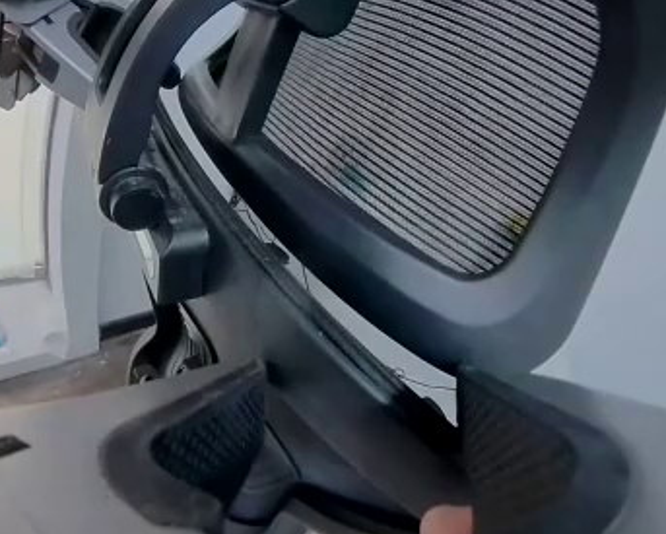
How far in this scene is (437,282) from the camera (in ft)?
0.32

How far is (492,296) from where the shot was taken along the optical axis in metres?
0.10

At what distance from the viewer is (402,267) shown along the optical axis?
0.325ft

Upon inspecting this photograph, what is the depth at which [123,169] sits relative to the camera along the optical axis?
98 mm

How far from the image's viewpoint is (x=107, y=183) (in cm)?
9.9
